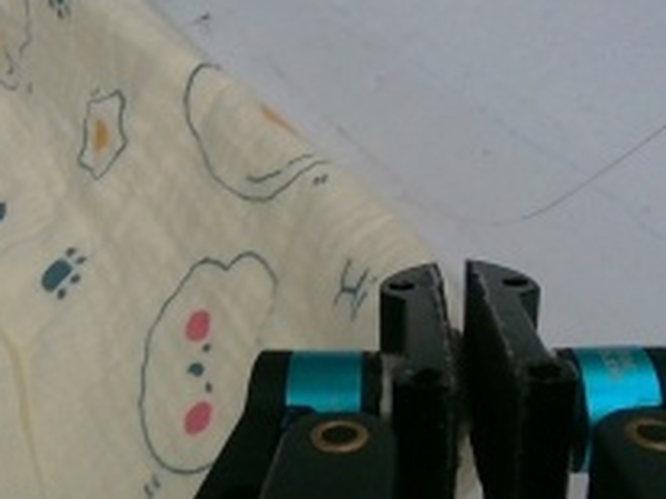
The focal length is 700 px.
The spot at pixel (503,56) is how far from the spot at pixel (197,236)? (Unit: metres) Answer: 0.118 m
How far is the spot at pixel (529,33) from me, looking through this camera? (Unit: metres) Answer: 0.236 m
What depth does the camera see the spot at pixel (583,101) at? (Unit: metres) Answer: 0.212 m
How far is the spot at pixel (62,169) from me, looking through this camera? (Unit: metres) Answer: 0.247 m
